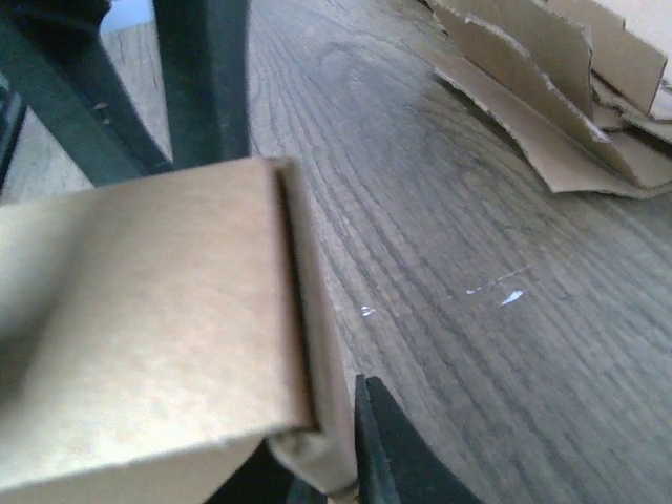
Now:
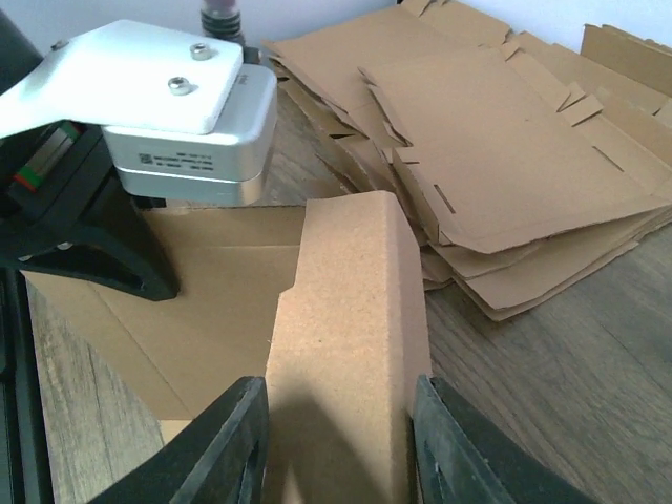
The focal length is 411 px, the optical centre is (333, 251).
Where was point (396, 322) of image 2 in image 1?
moved
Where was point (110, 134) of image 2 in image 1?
out of view
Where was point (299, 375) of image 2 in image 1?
moved
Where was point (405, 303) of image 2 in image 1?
moved
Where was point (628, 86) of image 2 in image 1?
out of view
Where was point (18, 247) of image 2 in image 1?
moved
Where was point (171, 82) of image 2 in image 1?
moved
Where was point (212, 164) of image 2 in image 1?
moved
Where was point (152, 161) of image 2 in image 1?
moved
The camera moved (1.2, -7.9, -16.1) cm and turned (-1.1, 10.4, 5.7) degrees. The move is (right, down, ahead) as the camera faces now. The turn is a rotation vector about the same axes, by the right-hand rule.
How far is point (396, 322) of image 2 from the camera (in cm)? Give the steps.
In image 1: it moved, so can't triangulate
Depth ~ 10.8 cm
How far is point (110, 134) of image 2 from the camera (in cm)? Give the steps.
In image 1: out of view, so can't triangulate
Depth ~ 10.5 cm
